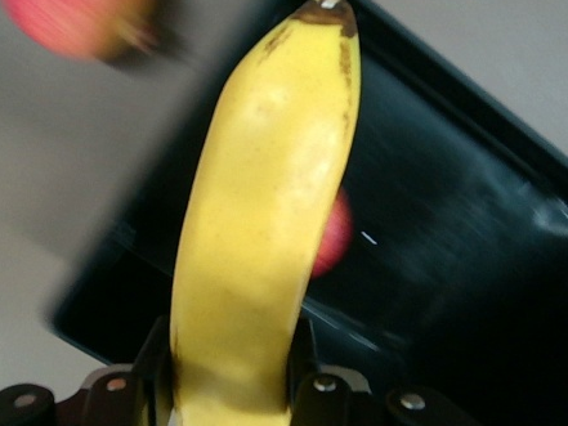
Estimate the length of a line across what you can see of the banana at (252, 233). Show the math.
True size ≈ 3.4 cm
Opposite edges: (185, 219), (317, 248)
Apparent size = √((317 - 185)² + (248 - 219)²) = 135 px
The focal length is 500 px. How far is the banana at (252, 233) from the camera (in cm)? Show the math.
Distance from the camera = focal length · true size / apparent size = 500 · 3.4 / 135 = 12.6 cm
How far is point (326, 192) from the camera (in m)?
0.117
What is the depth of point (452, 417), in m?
0.104
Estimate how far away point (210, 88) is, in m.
0.332
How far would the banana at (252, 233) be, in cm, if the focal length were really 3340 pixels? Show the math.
Distance from the camera = focal length · true size / apparent size = 3340 · 3.4 / 135 = 84.1 cm
